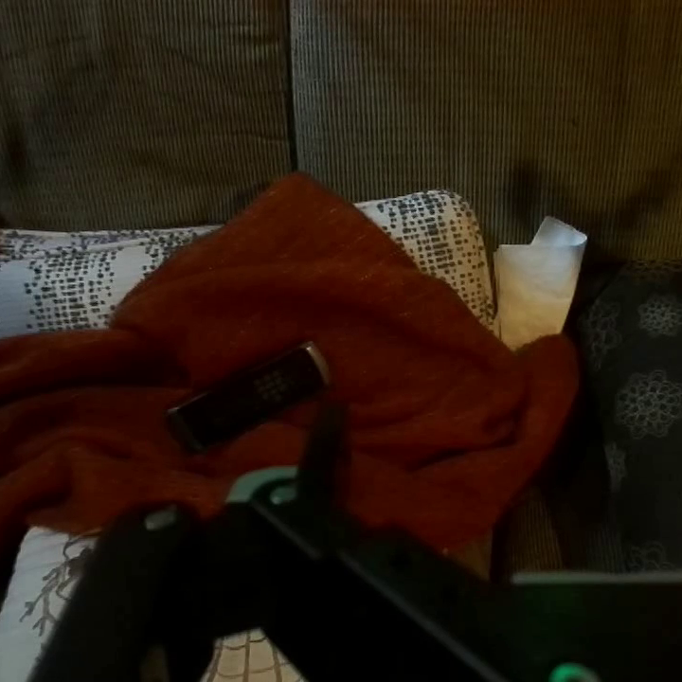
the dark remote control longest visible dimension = 15.7 centimetres
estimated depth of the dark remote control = 65.8 centimetres
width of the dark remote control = 5.1 centimetres
